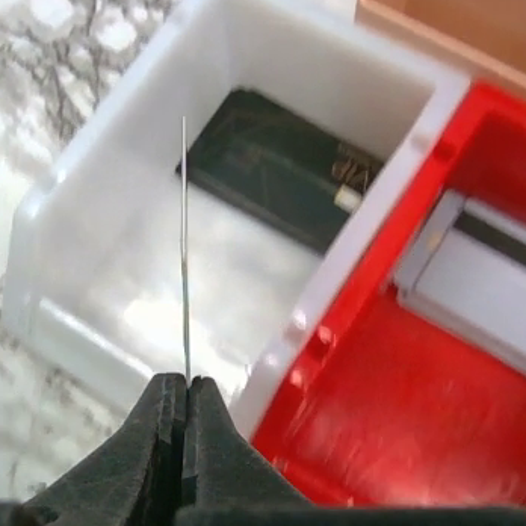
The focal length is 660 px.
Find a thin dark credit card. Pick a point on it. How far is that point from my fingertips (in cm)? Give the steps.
Where the fingertips would meet: pixel (189, 391), depth ≈ 14.9 cm
Thin dark credit card: pixel (295, 176), depth ≈ 32.0 cm
Ahead = object depth - fingertip depth = 32.0 - 14.9 = 17.1 cm
Right of the fingertips ≈ 4.6 cm
Down from the fingertips ≈ -8.3 cm
Straight-line distance = √(ahead² + right² + down²) = √(17.1² + 4.6² + (-8.3)²) = 19.6 cm
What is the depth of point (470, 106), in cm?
24.7
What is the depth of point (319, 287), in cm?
23.4
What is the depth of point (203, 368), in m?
0.308
